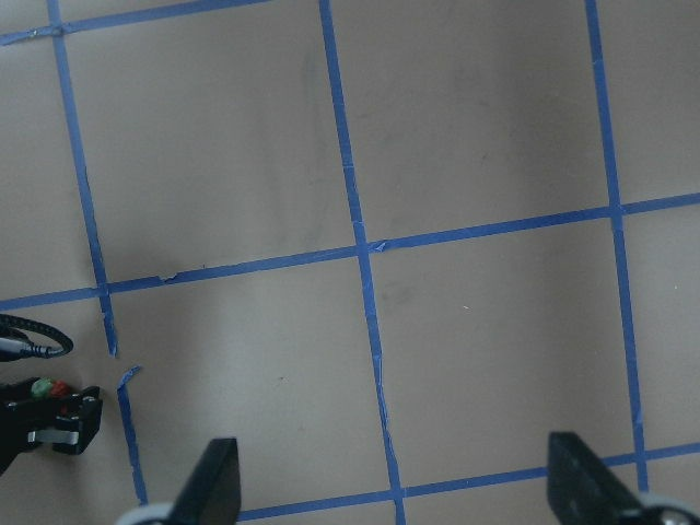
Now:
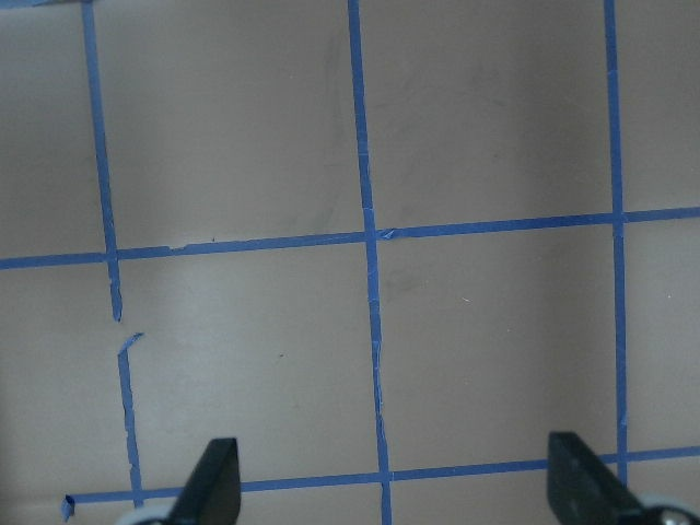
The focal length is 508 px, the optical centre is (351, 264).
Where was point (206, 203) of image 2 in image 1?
[193, 230]
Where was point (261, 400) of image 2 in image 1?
[265, 425]
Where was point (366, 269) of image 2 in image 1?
[361, 284]
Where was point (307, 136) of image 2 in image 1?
[290, 153]
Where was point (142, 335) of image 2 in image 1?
[140, 368]
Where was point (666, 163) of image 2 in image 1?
[661, 150]
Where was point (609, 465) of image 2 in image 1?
[625, 465]
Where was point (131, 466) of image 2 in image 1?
[140, 501]
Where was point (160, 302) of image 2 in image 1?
[154, 333]
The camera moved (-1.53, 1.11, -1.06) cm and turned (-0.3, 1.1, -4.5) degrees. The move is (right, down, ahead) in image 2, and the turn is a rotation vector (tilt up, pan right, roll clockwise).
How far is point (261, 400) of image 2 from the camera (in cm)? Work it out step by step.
Match in image 1: (265, 425)
Lens distortion: small
Without the rotation = (265, 425) rotated by (0.3, -1.1, 4.5) degrees = (243, 415)
Disparity in x = 243 − 261 = -18 px
Pixels from centre = 243 − 351 = -108 px
Depth = (focal length × move right − pixels from centre × move ahead) / disparity = (508 × (-1.53) − (-108) × (-1.06)) / (-18) = (-777.24 − 114.48) / (-18) = -891.72 / (-18) = 49.5 cm
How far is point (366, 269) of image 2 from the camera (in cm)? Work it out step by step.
Match in image 1: (361, 284)
Lens distortion: small
Without the rotation = (361, 284) rotated by (0.3, -1.1, 4.5) degrees = (350, 282)
Disparity in x = 350 − 366 = -16 px
Pixels from centre = 350 − 351 = -1 px
Depth = (focal length × move right − pixels from centre × move ahead) / disparity = (508 × (-1.53) − (-1) × (-1.06)) / (-16) = (-777.24 − 1.06) / (-16) = -778.3 / (-16) = 48.6 cm
